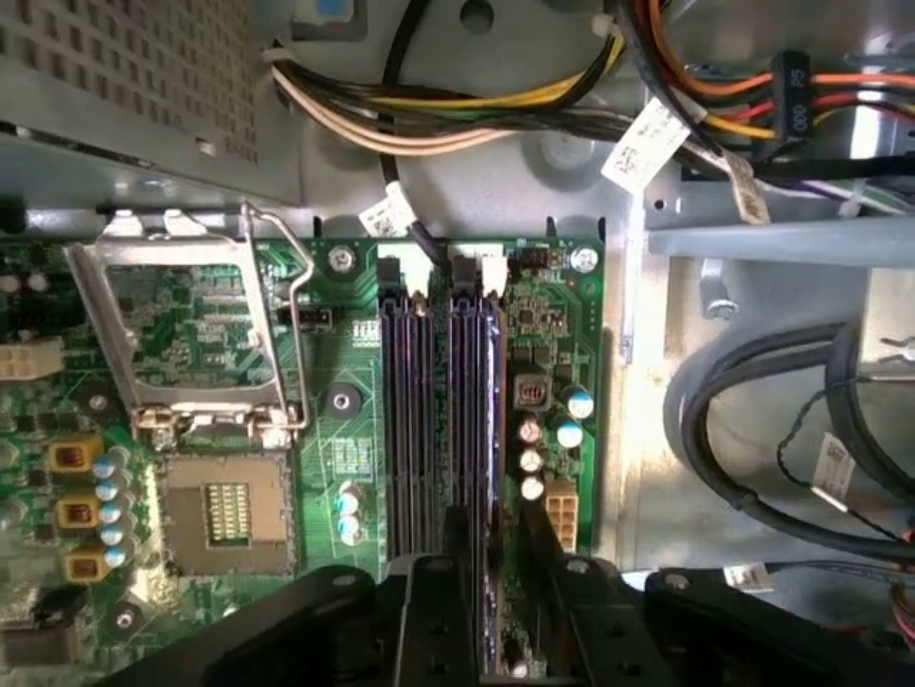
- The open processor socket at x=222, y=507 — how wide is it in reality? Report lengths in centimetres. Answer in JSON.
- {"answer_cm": 4}
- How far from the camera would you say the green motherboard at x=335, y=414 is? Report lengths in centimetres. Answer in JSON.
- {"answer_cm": 17}
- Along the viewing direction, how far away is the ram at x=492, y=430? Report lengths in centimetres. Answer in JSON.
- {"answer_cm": 16}
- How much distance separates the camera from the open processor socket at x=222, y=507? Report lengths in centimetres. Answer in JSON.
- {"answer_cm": 18}
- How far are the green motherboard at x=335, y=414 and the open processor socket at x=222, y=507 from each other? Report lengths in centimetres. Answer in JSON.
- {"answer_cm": 5}
